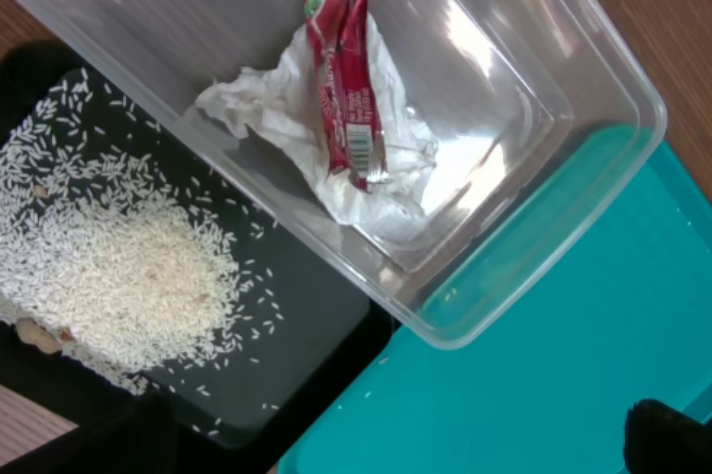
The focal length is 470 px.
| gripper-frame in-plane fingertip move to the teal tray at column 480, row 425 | 6.7 cm right; 24.6 cm down. |
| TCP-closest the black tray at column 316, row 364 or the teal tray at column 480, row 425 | The black tray. |
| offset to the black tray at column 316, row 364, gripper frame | 6.7 cm left; 16.6 cm down; 21.7 cm forward. |
